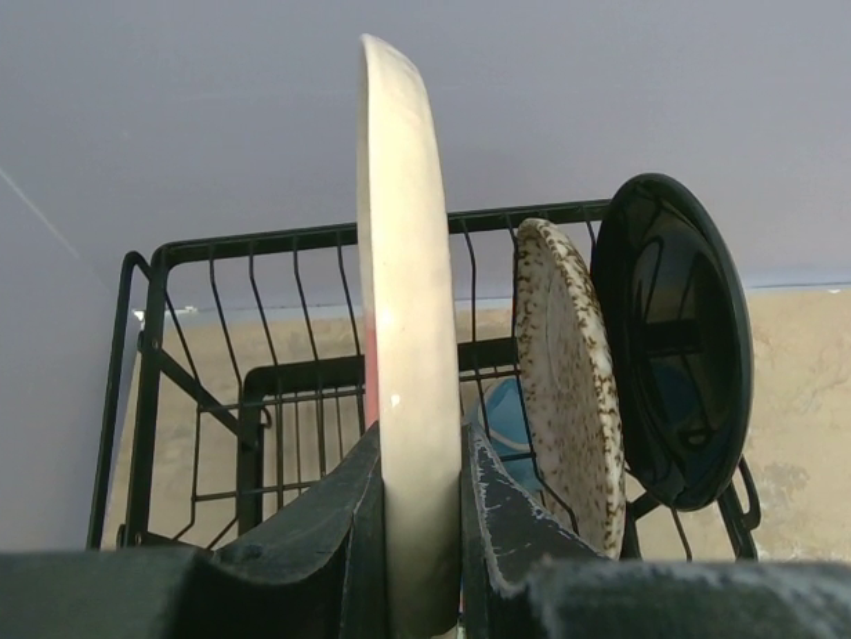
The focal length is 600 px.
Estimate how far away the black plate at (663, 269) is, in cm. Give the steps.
True size ≈ 13.7 cm
Opposite edges: (647, 175), (708, 503)
Apparent size = sqrt((708 - 647)^2 + (503 - 175)^2) = 334 px
Distance from the camera = focal length * true size / apparent size = 600 * 13.7 / 334 = 24.6 cm
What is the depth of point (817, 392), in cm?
55.4
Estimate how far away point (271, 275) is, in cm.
54.2
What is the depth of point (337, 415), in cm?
52.2
